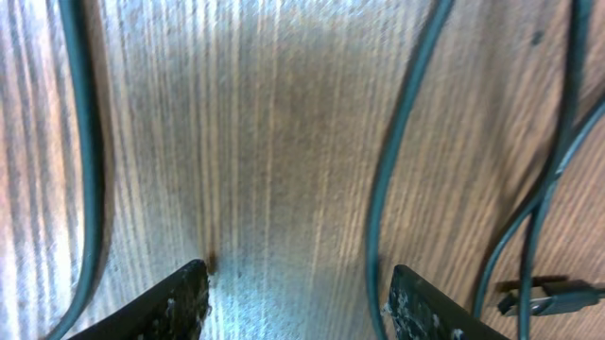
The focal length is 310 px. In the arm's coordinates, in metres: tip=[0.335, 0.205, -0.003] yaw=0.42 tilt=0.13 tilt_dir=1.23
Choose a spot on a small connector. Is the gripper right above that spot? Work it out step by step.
Small connector: pixel (563, 297)
Going straight down, the gripper lands at: (297, 259)
Offset right in the picture ≈ 0.100 m
Offset up in the picture ≈ -0.018 m
Picture right, in the arm's axes = (cos(yaw), sin(yaw)) = (cos(0.42), sin(0.42)) = (0.913, 0.408)
Picture up, in the arm's axes = (-sin(yaw), cos(yaw)) = (-0.408, 0.913)
Move = offset right * picture right + offset up * picture up = 0.100 * (0.913, 0.408) + (-0.018) * (-0.408, 0.913) = (0.099, 0.024) m
Goal = tip + move = (0.335, 0.205) + (0.099, 0.024) = (0.434, 0.229) m
Length of the move = sqrt(0.099^2 + 0.024^2) = 0.102 m
Lined up (within 0.02 m)? 0.102 >= 0.02, so no
